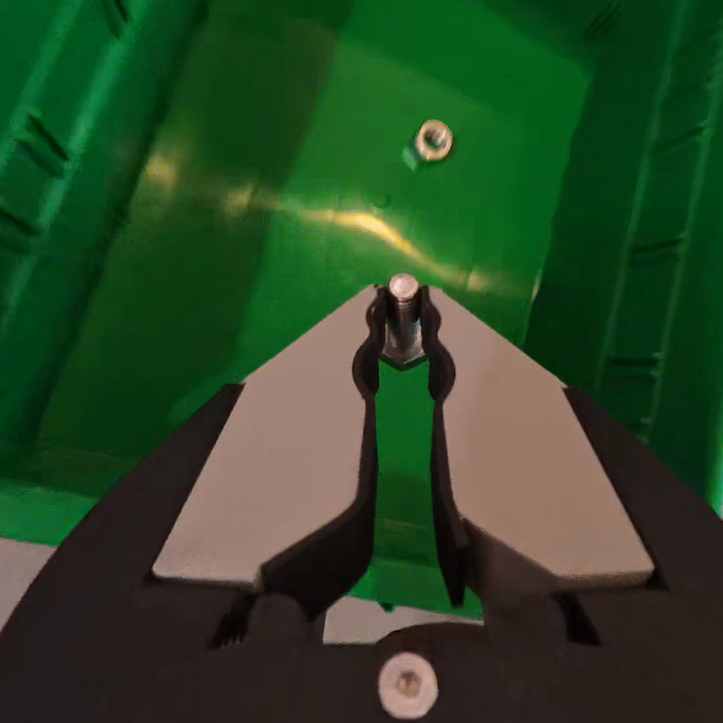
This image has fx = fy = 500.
Judge whether pixel 647,563 lies more than 13 cm away from the camera. Answer yes or no.
no
whether pixel 2,190 is farther from the viewer than pixel 688,524
Answer yes or no.
yes
Along the viewing direction, how far away is pixel 110,430? In cm, please. Tell me briefly.
19.9 cm from the camera.
Need to know if pixel 488,161 is further from the camera than pixel 222,595. Answer yes or no.
yes
Say how far pixel 110,430 is from pixel 259,596. In cm, please. Tell me briefly.
Looks like 15.6 cm.
Determine whether pixel 259,596 is positioned at a distance of less than 3 cm from the camera. Answer yes or no.
no
I want to know how far pixel 488,161 is from pixel 222,595. In cm, please. Answer in a sentence.
It comes to 22.7 cm.
